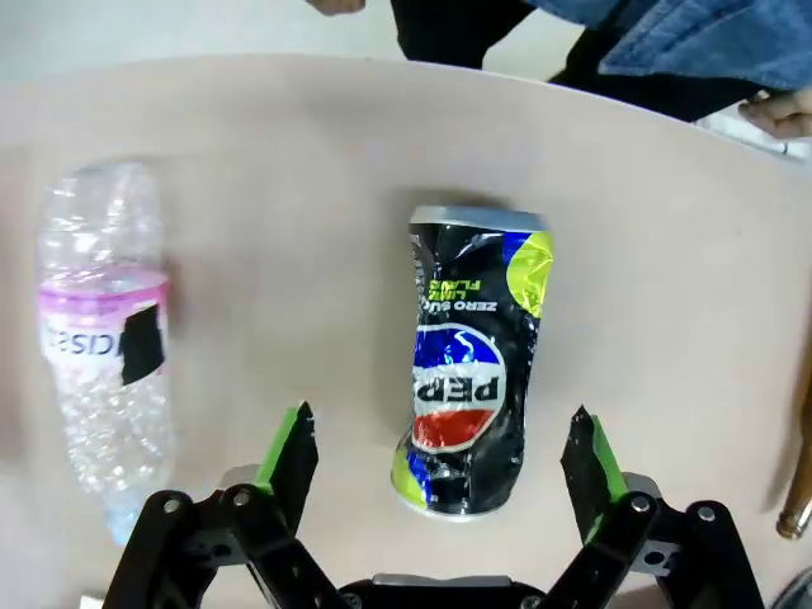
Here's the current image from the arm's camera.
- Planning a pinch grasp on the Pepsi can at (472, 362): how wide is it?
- 1.6in.
